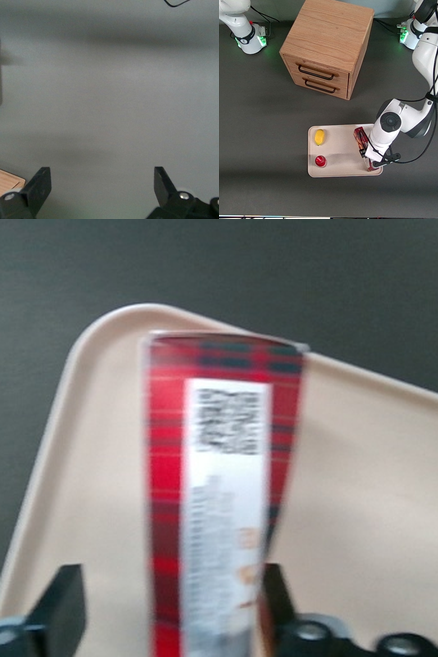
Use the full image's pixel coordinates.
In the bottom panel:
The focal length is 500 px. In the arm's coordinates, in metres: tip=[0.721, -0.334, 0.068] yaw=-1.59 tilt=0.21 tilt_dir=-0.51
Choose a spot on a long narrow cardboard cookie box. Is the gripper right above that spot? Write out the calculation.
Long narrow cardboard cookie box: pixel (219, 530)
Where the gripper would land: (165, 580)
Error right in the picture ≈ 0.013 m
Error up in the picture ≈ 0.025 m
Picture right, in the arm's axes = (cos(yaw), sin(yaw)) = (cos(-1.59), sin(-1.59)) = (-0.019, -1.000)
Picture up, in the arm's axes = (-sin(yaw), cos(yaw)) = (1.000, -0.019)
Move = error right * picture right + error up * picture up = 0.013 * (-0.019, -1.000) + 0.025 * (1.000, -0.019) = (0.025, -0.013) m
New position = tip + move = (0.721, -0.334) + (0.025, -0.013) = (0.746, -0.347) m
Length of the move = sqrt(0.025^2 + (-0.013)^2) = 0.028 m
Lined up (within 0.02 m)? 0.028 >= 0.02, so no
